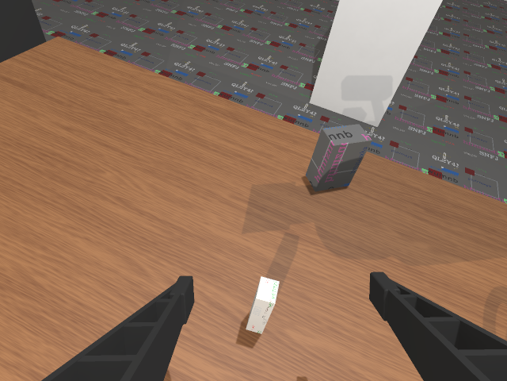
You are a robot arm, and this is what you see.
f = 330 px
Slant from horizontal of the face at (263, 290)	1°
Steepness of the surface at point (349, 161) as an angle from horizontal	90°
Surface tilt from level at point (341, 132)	0°
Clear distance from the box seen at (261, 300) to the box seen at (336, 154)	5.9 inches
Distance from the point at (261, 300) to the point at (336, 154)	6.8 inches
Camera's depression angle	49°
